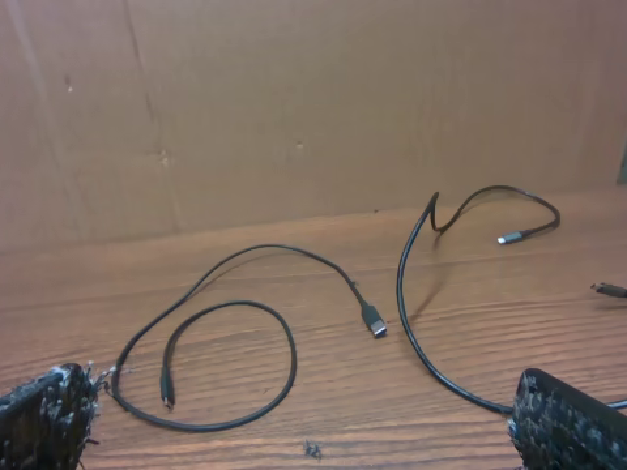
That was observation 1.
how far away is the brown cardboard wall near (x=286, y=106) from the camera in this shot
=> Maybe 22.4 inches.
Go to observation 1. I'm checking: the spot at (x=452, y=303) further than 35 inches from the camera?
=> nope
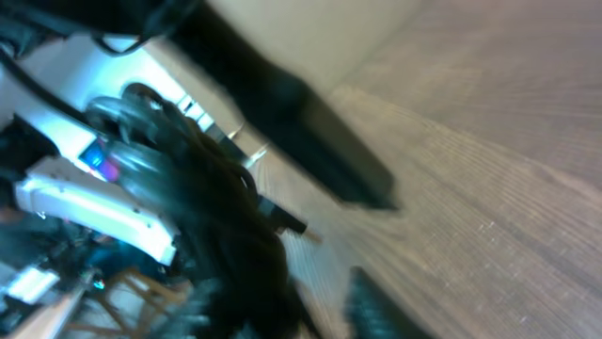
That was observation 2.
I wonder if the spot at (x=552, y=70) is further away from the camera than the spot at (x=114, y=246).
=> nope
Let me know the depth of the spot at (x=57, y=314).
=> 52.7 inches.
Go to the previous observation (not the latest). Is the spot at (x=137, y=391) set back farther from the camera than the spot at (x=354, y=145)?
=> nope
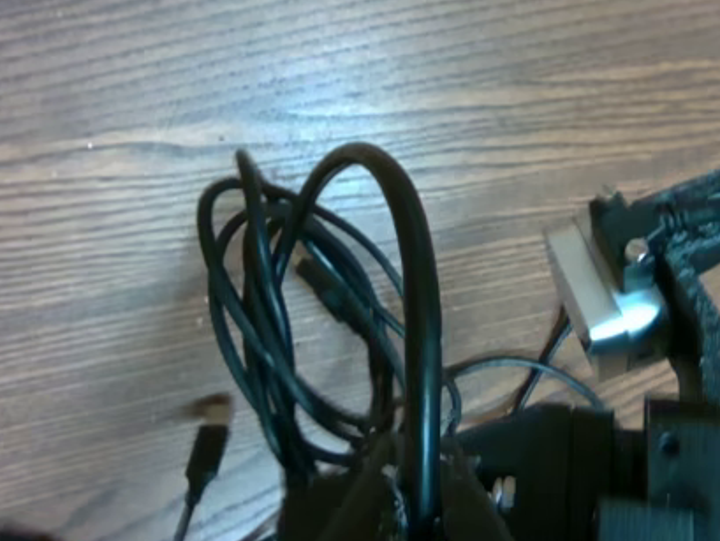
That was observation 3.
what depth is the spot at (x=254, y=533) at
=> Estimated at 11.9 inches.
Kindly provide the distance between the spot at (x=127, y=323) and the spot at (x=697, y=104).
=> My estimate is 13.5 inches.
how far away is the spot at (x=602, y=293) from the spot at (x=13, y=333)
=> My estimate is 10.1 inches.
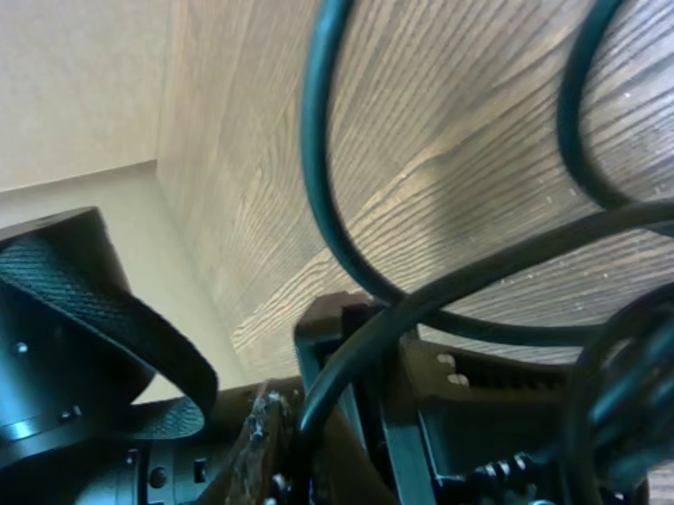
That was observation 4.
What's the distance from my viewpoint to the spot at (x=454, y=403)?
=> The spot at (x=454, y=403) sits about 4.5 inches away.
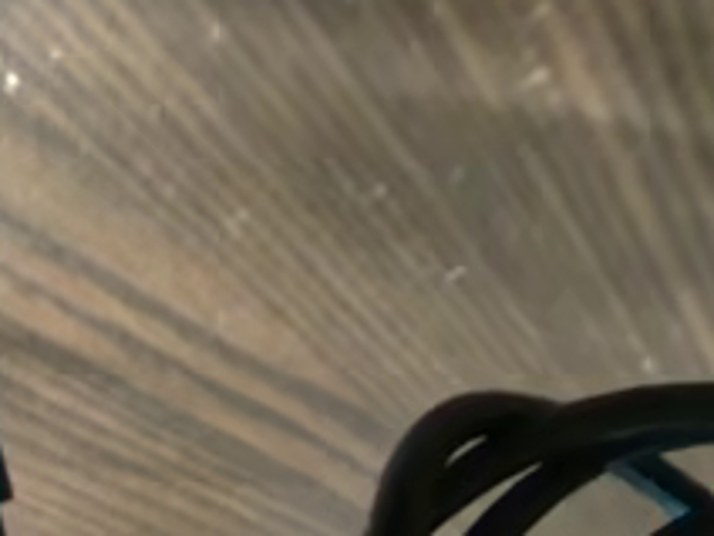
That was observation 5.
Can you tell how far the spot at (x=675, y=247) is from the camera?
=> It's 6.2 inches away.
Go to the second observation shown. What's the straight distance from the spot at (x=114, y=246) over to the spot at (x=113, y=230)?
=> The distance is about 55.3 inches.
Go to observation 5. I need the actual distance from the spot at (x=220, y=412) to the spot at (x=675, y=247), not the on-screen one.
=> ~3.2 inches
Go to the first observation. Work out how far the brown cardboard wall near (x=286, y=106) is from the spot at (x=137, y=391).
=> Close to 15.3 inches.
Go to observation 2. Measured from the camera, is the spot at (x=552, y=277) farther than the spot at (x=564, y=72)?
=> nope
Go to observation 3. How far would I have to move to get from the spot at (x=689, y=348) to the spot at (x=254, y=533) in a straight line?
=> About 9.6 inches, straight-line.
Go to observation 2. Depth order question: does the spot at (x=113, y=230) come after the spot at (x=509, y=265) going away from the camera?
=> yep
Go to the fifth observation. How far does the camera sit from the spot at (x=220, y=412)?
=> 7.6 inches or so.
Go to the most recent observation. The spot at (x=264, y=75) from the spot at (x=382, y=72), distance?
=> About 0.5 inches, straight-line.
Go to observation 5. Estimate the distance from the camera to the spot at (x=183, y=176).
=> About 5.6 inches.
